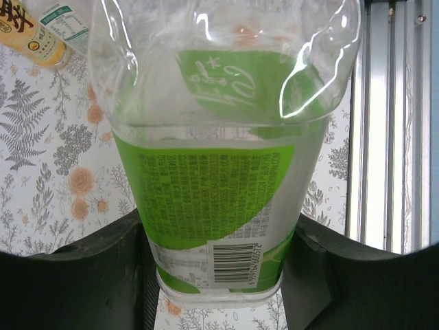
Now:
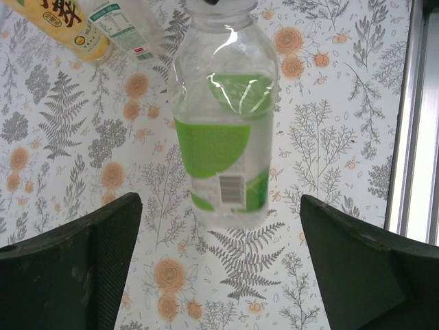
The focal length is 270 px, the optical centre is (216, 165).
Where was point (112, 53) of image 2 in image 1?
[71, 58]
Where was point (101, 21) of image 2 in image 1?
[53, 25]
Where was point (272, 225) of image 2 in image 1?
hidden
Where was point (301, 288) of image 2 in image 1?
hidden
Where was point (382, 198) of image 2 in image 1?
[342, 178]
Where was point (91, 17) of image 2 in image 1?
[42, 21]
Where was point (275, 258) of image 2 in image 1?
hidden
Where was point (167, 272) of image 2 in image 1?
hidden
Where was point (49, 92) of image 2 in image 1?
[6, 101]
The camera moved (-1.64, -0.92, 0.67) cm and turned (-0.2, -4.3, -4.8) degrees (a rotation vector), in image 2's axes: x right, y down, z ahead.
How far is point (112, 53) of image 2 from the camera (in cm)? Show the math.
Same point in image 1: (71, 58)
Lens distortion: small
With the camera's turn undone = (71, 58) rotated by (0.2, 4.3, 4.8) degrees = (105, 50)
Parallax in x = 105 - 112 = -7 px, too small to triangulate
Depth by eye ~ 45.0 cm
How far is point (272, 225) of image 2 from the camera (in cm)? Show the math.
Same point in image 1: hidden, so can't triangulate
Depth by eye ~ 34.7 cm
